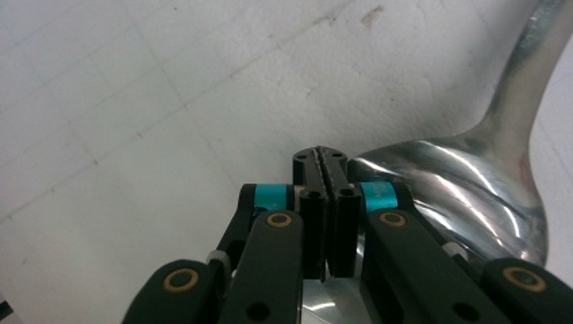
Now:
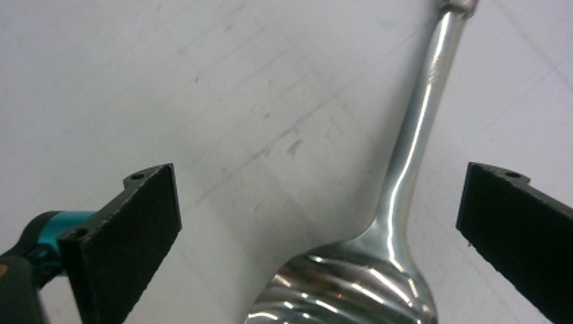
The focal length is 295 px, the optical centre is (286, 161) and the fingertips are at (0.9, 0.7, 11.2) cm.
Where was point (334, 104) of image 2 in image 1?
out of view
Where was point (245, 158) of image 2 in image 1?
[302, 22]
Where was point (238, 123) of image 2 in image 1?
out of view
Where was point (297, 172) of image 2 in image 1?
[372, 50]
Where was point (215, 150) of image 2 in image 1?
[262, 5]
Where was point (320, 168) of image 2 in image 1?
[406, 48]
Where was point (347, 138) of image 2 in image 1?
[448, 11]
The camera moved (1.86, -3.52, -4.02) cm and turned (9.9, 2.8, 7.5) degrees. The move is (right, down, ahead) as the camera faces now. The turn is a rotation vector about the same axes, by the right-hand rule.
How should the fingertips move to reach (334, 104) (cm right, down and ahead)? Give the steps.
Match in image 1: out of view, so can't triangulate
Depth ~ 17.8 cm
Right of the camera = (x - centre x) * depth / focal length = (334 - 286) * 17.8 / 295 = 2.9 cm
Down from the camera = (y - centre y) * depth / focal length = (104 - 161) * 17.8 / 295 = -3.4 cm
From the fingertips = (right, down, depth) - fingertips = (2.9, -3.4, 17.8) - (0.9, 0.7, 11.2) = (2.0, -4.1, 6.6) cm
Between the fingers? no
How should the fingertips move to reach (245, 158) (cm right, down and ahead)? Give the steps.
Match in image 1: (302, 22)
Lens distortion: small
Without the rotation = (302, 22) rotated by (-9.9, -2.8, -7.5) degrees = (273, 80)
Parallax in y = 80 - 158 = -78 px
Pixels from centre = 80 - 161 = -81 px
Depth = (focal length * move down - pixels from centre * move ahead) / parallax = (295 * (-3.52) - (-81) * (-4.02)) / (-78) = (-1038.4 - 325.62) / (-78) = -1364.02 / (-78) = 17.5 cm
Right of the camera = (x - centre x) * depth / focal length = (245 - 286) * 17.5 / 295 = -2.4 cm
Down from the camera = (y - centre y) * depth / focal length = (158 - 161) * 17.5 / 295 = -0.2 cm
From the fingertips = (right, down, depth) - fingertips = (-2.4, -0.2, 17.5) - (0.9, 0.7, 11.2) = (-3.3, -0.9, 6.3) cm
Between the fingers? no
